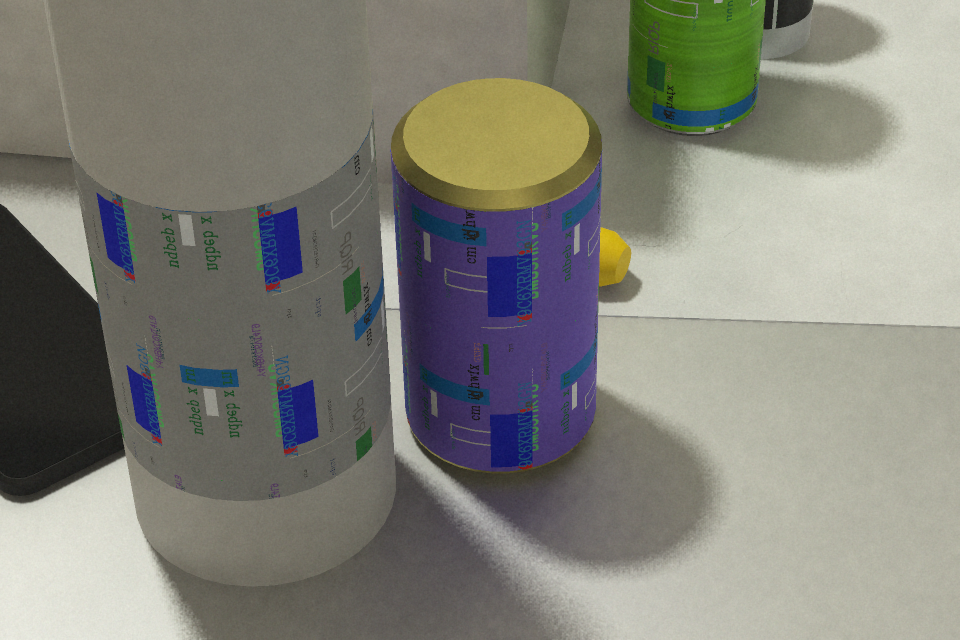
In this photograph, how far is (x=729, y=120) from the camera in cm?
86.3

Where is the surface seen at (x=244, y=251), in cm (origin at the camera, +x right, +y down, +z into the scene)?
(-6.6, -1.9, 60.3)

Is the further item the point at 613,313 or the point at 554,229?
the point at 613,313

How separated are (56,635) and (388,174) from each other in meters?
0.25

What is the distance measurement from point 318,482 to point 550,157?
0.407 feet

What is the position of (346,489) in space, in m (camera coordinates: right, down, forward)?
(-0.042, 0.054, 0.683)

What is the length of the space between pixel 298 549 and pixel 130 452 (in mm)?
62

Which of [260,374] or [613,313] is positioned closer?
[260,374]

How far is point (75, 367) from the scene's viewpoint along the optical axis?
0.76 meters

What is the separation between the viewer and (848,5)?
937 millimetres

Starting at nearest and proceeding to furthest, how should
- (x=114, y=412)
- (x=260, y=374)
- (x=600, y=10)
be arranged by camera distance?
(x=260, y=374), (x=114, y=412), (x=600, y=10)

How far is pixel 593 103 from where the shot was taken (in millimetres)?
887

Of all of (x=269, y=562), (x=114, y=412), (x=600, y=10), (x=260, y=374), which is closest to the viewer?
(x=260, y=374)

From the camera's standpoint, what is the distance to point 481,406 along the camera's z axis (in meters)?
0.71

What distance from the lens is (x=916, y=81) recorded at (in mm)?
894

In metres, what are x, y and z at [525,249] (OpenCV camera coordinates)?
(0.014, -0.022, 0.662)

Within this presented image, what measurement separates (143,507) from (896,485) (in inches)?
9.84

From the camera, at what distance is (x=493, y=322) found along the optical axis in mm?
680

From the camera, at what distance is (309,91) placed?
580mm

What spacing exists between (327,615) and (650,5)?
285mm

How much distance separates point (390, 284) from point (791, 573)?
19.7cm

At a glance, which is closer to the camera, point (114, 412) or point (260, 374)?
point (260, 374)

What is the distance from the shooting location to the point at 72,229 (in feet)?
2.73
